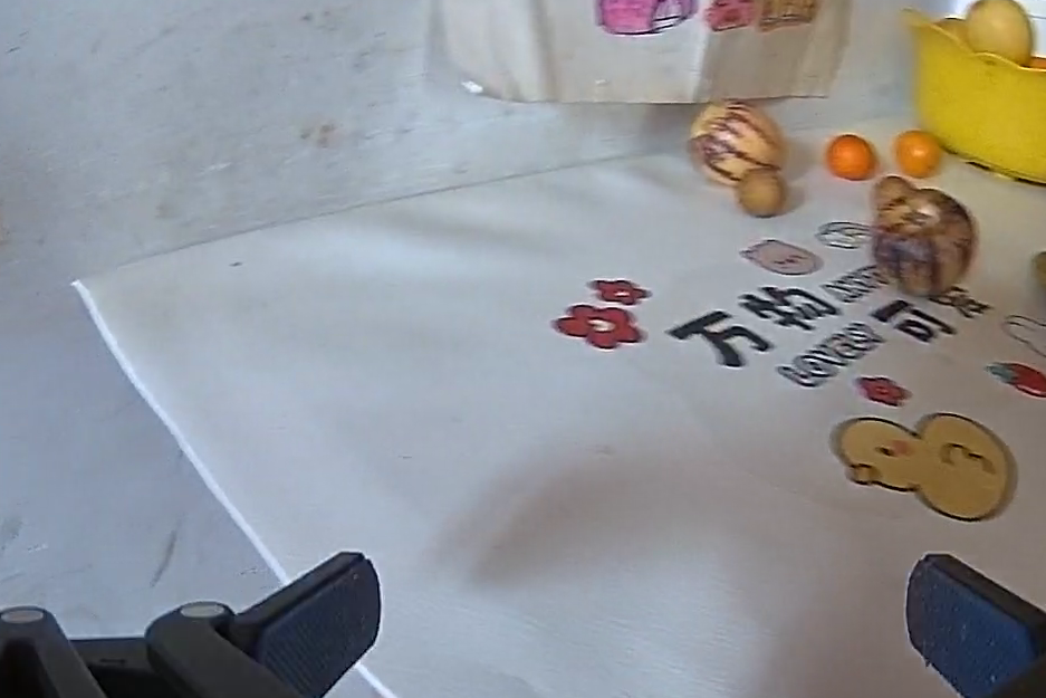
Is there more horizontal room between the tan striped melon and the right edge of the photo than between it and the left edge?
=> No
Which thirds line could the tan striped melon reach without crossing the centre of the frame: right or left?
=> Right
